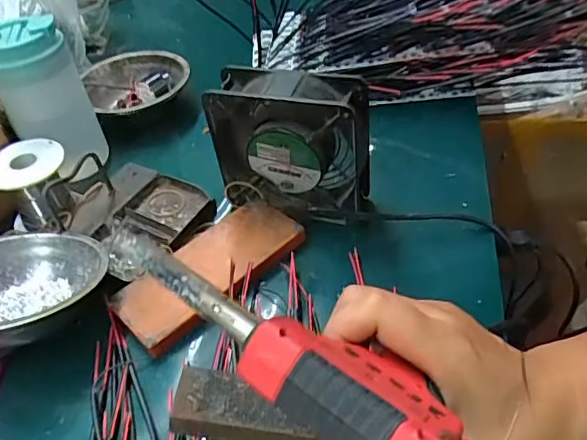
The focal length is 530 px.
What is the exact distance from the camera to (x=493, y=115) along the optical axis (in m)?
1.048

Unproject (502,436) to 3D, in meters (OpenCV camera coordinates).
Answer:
(0.098, 0.102, 0.248)

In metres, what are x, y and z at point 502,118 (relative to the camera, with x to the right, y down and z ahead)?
(0.417, -0.202, 1.049)

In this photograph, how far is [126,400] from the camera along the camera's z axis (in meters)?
0.344

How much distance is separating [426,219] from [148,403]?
24.7cm

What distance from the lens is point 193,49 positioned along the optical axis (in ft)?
2.623

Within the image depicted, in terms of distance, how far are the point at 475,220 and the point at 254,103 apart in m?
0.199

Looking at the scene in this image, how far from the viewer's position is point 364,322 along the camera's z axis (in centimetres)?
24.5

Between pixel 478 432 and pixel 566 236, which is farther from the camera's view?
pixel 566 236

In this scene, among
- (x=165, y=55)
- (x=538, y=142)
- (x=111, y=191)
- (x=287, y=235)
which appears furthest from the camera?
(x=538, y=142)

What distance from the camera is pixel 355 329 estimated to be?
0.804ft

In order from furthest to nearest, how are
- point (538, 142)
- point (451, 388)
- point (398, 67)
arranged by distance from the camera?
point (538, 142), point (398, 67), point (451, 388)

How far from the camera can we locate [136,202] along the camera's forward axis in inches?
18.58

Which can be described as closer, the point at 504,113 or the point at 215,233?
the point at 215,233

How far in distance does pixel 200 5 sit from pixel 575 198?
848 millimetres

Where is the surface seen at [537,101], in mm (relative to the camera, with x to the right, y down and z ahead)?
(496, -241, 1073)

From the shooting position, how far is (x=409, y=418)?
190 millimetres

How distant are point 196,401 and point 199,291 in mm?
82

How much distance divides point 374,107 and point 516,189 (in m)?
0.629

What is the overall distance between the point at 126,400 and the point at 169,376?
0.031 metres

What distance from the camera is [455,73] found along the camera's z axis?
0.562 metres

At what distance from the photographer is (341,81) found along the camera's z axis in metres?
0.387

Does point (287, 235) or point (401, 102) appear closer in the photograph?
point (287, 235)
